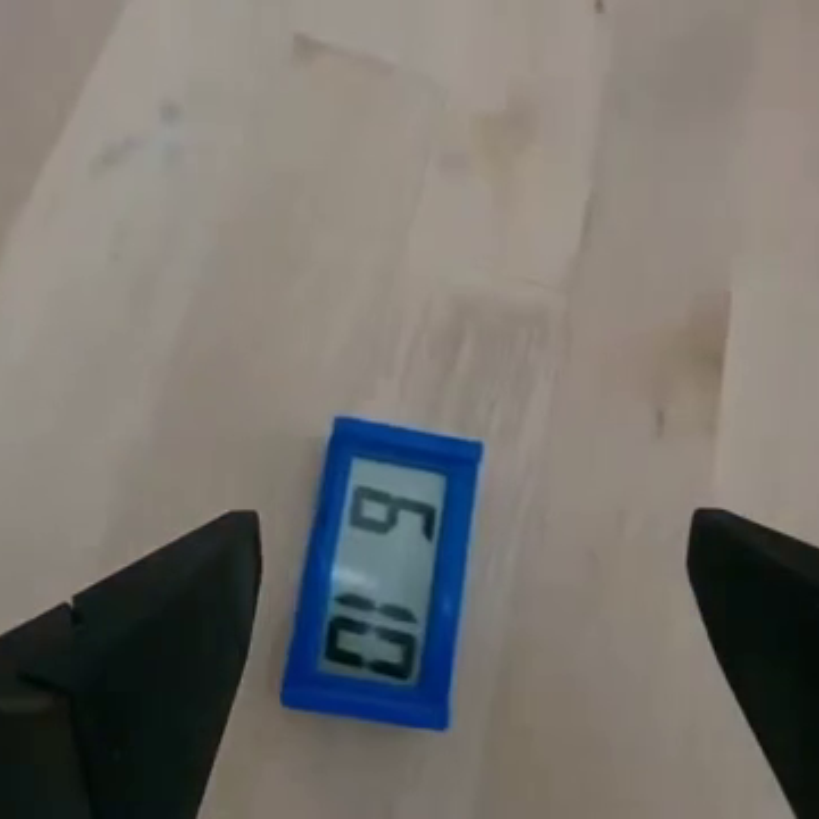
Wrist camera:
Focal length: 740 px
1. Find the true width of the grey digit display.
about 0.022 m
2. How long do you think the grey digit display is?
about 0.047 m
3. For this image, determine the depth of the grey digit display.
about 0.161 m
